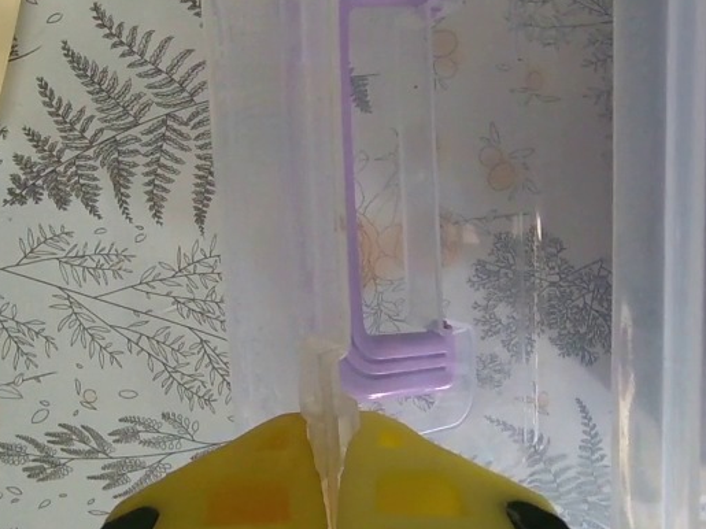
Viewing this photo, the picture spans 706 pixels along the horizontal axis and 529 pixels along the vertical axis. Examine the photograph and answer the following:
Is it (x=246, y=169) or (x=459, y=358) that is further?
(x=459, y=358)

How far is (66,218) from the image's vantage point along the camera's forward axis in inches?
8.52

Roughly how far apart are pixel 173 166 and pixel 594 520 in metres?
0.25

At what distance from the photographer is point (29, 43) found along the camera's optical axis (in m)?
0.21

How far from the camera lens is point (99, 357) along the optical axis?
0.738ft

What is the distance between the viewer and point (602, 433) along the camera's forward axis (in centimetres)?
25.1

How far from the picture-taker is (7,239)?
0.21 metres

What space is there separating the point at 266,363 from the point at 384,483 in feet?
0.53

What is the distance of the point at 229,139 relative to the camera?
0.22 m

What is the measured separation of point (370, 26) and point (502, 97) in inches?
2.48

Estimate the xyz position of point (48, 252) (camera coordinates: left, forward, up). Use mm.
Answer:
(128, 217, 5)

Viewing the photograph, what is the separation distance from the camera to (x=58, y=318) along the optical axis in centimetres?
22.1

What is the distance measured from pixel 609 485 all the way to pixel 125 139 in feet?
0.87

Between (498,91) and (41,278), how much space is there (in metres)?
0.21

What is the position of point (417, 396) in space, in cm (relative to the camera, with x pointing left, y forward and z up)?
(-2.8, 24.0, -5.9)

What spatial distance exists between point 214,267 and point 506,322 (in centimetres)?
12.9

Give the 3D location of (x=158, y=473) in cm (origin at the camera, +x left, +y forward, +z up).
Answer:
(8.6, 23.4, -9.3)

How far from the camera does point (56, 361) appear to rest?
0.22 metres

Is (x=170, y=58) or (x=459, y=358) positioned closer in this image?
(x=170, y=58)

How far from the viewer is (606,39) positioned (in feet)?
0.75

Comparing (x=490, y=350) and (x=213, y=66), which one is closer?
(x=213, y=66)
